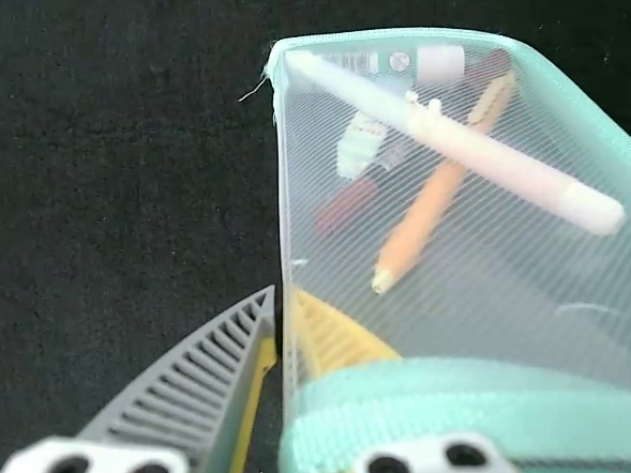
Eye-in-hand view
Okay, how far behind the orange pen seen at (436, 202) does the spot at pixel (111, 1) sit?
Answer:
Around 9.7 centimeters, I think.
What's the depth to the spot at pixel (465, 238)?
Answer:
That's 19.4 centimeters.
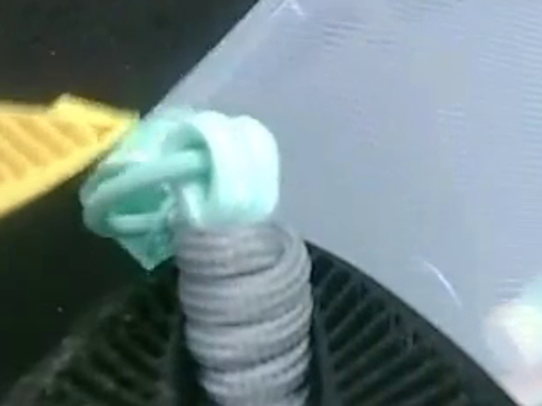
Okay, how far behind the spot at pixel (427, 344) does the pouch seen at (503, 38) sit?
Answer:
Around 13.9 centimeters, I think.
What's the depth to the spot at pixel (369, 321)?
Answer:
That's 10.8 centimeters.
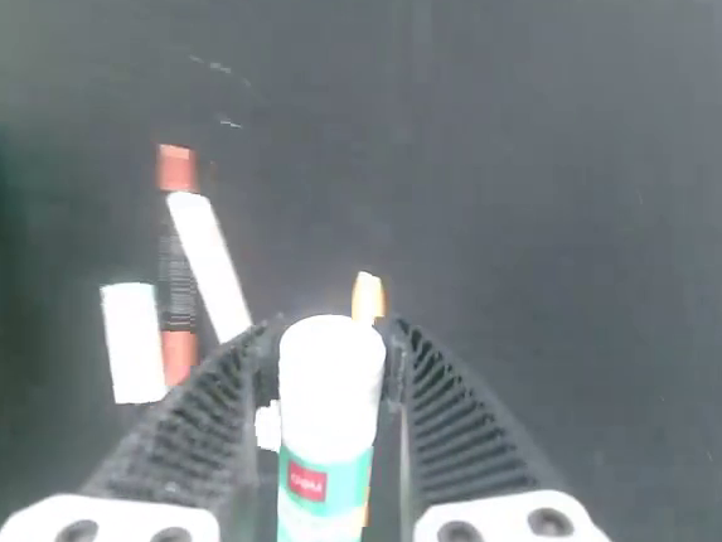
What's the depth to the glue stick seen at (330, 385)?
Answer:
That's 11.1 centimeters.
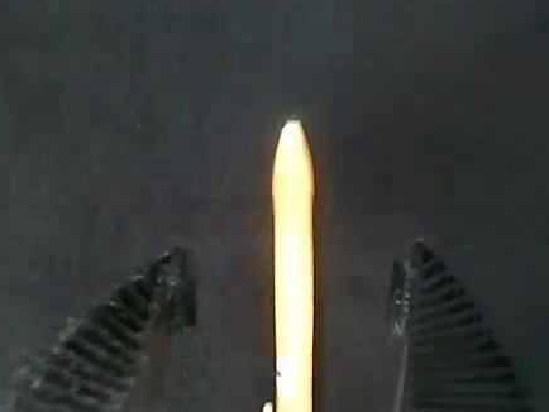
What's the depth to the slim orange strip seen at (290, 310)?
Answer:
That's 17.5 centimeters.
